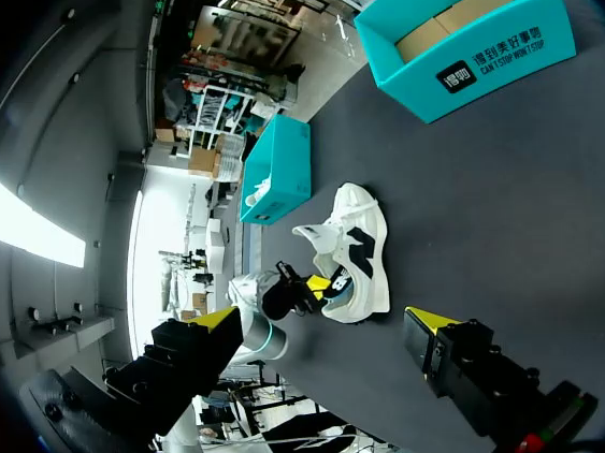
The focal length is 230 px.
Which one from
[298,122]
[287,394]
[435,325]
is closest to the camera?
[435,325]

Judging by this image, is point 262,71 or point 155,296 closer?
point 262,71

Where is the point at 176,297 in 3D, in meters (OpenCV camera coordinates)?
(-1.487, 0.819, 2.258)

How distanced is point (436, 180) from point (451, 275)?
16.1cm

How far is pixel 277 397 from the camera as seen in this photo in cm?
176.1

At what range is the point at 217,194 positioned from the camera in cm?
369.8

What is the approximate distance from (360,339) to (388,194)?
0.320m

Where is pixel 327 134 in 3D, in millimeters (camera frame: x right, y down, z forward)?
(73, -288, 664)

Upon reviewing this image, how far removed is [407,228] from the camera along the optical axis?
0.378 meters

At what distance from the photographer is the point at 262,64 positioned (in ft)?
9.819

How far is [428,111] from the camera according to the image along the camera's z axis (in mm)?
312

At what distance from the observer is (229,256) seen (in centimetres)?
184.8

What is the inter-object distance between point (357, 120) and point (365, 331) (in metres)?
0.519

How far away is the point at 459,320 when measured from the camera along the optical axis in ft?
0.844

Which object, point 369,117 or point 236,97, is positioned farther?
point 236,97

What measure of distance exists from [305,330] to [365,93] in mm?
711

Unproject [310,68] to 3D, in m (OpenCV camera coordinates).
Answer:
(0.057, -2.434, 2.853)

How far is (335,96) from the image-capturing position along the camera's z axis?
65.0 cm

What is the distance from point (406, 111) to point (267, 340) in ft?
2.071

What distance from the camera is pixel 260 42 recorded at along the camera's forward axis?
3705 mm

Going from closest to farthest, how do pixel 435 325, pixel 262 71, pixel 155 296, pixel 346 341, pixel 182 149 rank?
pixel 435 325, pixel 346 341, pixel 262 71, pixel 155 296, pixel 182 149

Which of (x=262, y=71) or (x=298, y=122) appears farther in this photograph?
(x=262, y=71)

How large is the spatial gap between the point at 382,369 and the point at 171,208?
4984mm
